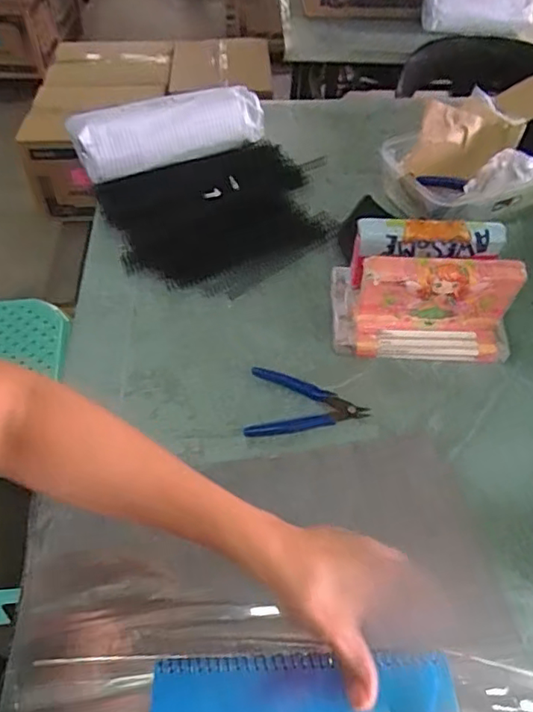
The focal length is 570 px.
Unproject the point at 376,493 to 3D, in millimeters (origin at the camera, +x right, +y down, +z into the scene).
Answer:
(104, 129, 539)

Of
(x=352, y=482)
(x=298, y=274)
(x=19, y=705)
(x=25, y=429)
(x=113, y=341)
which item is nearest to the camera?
(x=25, y=429)

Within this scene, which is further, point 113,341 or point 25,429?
point 113,341

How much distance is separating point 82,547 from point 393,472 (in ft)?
0.962

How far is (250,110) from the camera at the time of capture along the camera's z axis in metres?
0.880

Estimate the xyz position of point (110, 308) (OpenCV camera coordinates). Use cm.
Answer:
(-18.9, -5.7, 69.4)

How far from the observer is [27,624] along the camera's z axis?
45.3cm

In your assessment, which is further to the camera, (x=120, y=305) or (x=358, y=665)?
(x=120, y=305)

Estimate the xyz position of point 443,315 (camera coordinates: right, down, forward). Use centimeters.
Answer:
(19.1, -4.4, 62.4)

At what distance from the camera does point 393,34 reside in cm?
182.9

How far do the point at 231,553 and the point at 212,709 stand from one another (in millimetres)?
101

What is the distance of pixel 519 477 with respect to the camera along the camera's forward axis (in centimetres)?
55.0

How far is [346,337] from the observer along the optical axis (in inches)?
25.04

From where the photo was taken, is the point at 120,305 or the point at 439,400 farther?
the point at 120,305

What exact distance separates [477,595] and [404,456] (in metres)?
0.138

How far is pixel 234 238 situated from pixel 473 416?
1.334 feet

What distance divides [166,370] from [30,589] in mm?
250

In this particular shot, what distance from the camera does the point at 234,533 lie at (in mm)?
366

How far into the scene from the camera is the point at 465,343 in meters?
0.629

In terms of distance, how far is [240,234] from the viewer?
2.636 feet

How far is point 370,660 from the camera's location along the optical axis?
371 millimetres

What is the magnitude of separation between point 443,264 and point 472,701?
1.235 feet

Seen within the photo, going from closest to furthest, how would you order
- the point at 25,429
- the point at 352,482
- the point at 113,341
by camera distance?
the point at 25,429 → the point at 352,482 → the point at 113,341
